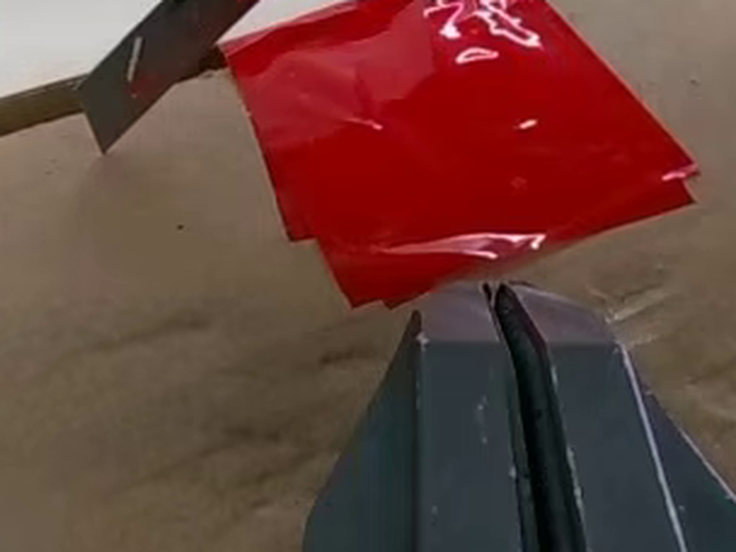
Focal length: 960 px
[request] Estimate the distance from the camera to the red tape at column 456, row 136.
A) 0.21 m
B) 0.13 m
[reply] B)
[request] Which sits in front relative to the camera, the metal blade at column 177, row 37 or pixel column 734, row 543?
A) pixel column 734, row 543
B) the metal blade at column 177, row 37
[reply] A)
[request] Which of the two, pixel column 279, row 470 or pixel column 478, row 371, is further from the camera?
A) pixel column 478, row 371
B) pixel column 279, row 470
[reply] B)
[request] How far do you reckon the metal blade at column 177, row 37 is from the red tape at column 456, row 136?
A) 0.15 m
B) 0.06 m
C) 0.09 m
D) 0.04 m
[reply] D)
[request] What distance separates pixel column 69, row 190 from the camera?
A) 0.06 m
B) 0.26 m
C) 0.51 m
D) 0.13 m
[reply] D)
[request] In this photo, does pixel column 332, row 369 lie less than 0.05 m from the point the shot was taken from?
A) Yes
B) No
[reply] B)
